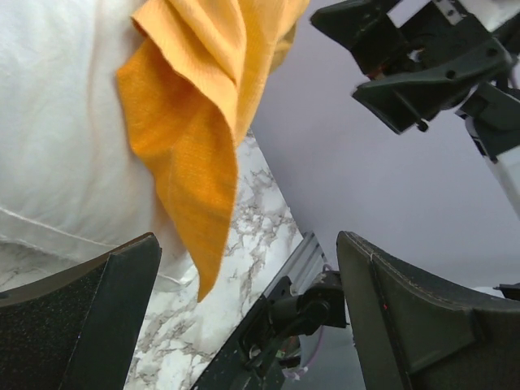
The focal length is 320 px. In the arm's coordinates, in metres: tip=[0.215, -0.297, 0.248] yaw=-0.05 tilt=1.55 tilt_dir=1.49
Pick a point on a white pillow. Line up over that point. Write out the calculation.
White pillow: pixel (78, 197)
Where the gripper would land: (22, 328)
Gap right in the picture ≈ -0.042 m (as if seen from straight overhead; perspective puts the point's pixel right of the landing spot)
Gap up in the picture ≈ 0.047 m
Picture right, in the arm's axes = (cos(yaw), sin(yaw)) = (cos(-0.05), sin(-0.05)) = (0.999, -0.050)
Picture up, in the arm's axes = (-sin(yaw), cos(yaw)) = (0.050, 0.999)
Move = gap right × picture right + gap up × picture up = -0.042 × (0.999, -0.050) + 0.047 × (0.050, 0.999) = (-0.040, 0.049) m
Target = tip + move = (0.215, -0.297) + (-0.040, 0.049) = (0.175, -0.248) m
Distance to move = √((-0.040)² + 0.049²) = 0.063 m
Lined up to begin with (within 0.02 m)? 0.063 ≥ 0.02, so no
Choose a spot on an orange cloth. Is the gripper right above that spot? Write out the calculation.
Orange cloth: pixel (206, 73)
Where the gripper would land: (22, 328)
Gap right in the picture ≈ -0.040 m (as if seen from straight overhead; perspective puts the point's pixel right of the landing spot)
Gap up in the picture ≈ 0.084 m
Picture right, in the arm's axes = (cos(yaw), sin(yaw)) = (cos(-0.05), sin(-0.05)) = (0.999, -0.050)
Picture up, in the arm's axes = (-sin(yaw), cos(yaw)) = (0.050, 0.999)
Move = gap right × picture right + gap up × picture up = -0.040 × (0.999, -0.050) + 0.084 × (0.050, 0.999) = (-0.036, 0.086) m
Target = tip + move = (0.215, -0.297) + (-0.036, 0.086) = (0.179, -0.211) m
Distance to move = √((-0.036)² + 0.086²) = 0.093 m
Lined up (within 0.02 m)? 0.093 ≥ 0.02, so no
